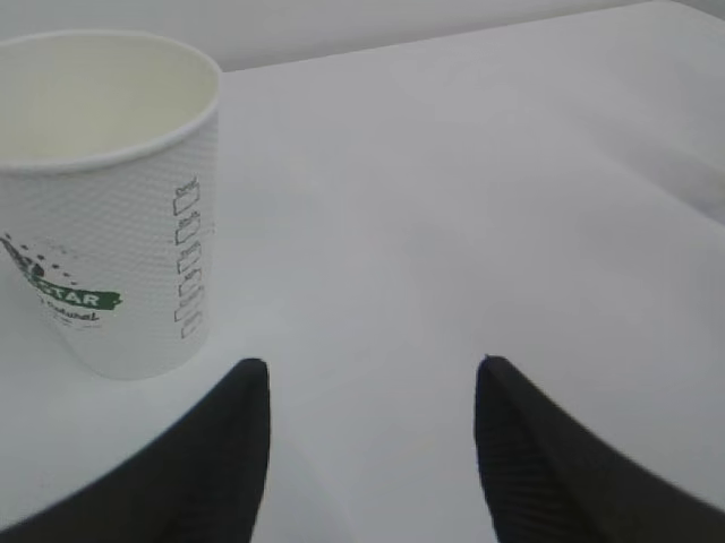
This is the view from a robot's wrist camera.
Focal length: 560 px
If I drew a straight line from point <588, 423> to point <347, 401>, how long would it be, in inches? 3.9 in
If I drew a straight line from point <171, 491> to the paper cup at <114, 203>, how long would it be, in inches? 4.3 in
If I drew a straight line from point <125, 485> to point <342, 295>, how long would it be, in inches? 7.9 in
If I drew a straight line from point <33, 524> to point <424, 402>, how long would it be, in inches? 7.1 in
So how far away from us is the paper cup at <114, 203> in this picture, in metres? 0.159 m
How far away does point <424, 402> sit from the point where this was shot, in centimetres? 23.1 cm
